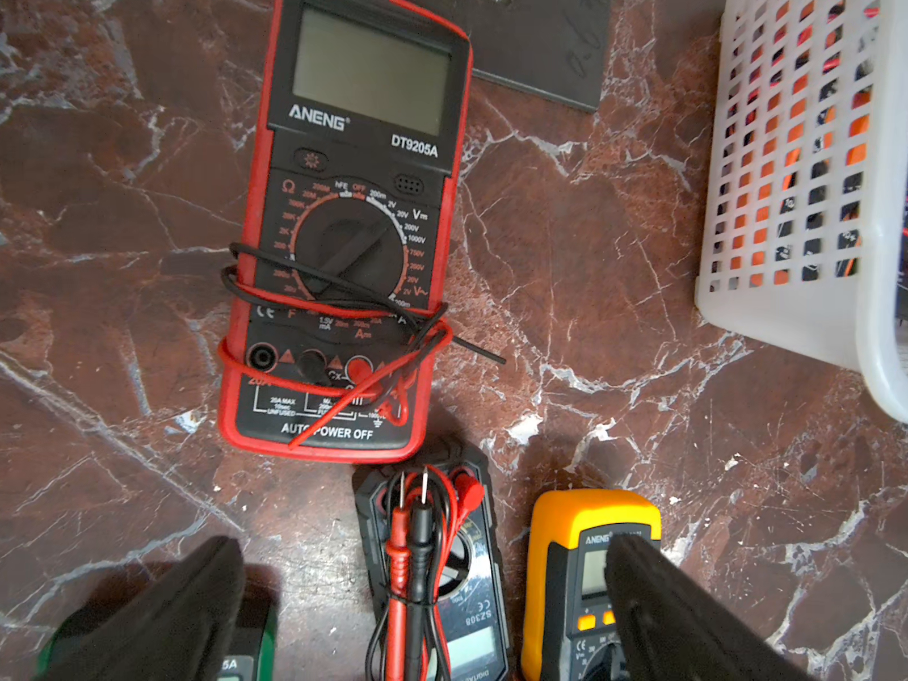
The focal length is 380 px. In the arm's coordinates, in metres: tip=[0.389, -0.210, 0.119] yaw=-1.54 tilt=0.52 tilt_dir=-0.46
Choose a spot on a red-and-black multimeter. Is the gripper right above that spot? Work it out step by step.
Red-and-black multimeter: pixel (362, 112)
Where the gripper would land: (380, 463)
Error right in the image ~ -0.007 m
Error up in the image ~ 0.137 m
Image right, in the arm's axes = (cos(yaw), sin(yaw)) = (cos(-1.54), sin(-1.54)) = (0.031, -1.000)
Image up, in the arm's axes = (-sin(yaw), cos(yaw)) = (1.000, 0.031)
Move = error right * image right + error up * image up = -0.007 * (0.031, -1.000) + 0.137 * (1.000, 0.031) = (0.137, 0.011) m
Target = tip + move = (0.389, -0.210) + (0.137, 0.011) = (0.526, -0.199) m
Length of the move = sqrt(0.137**2 + 0.011**2) = 0.137 m
Lined up (within 0.02 m)? 0.137 >= 0.02, so no
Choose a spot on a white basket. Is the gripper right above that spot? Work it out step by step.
White basket: pixel (790, 301)
Where the gripper would land: (380, 463)
Error right in the image ~ 0.182 m
Error up in the image ~ 0.064 m
Image right, in the arm's axes = (cos(yaw), sin(yaw)) = (cos(-1.54), sin(-1.54)) = (0.031, -1.000)
Image up, in the arm's axes = (-sin(yaw), cos(yaw)) = (1.000, 0.031)
Move = error right * image right + error up * image up = 0.182 * (0.031, -1.000) + 0.064 * (1.000, 0.031) = (0.070, -0.180) m
Target = tip + move = (0.389, -0.210) + (0.070, -0.180) = (0.459, -0.390) m
Length of the move = sqrt(0.070**2 + (-0.180)**2) = 0.193 m
Lined up (within 0.02 m)? 0.193 >= 0.02, so no
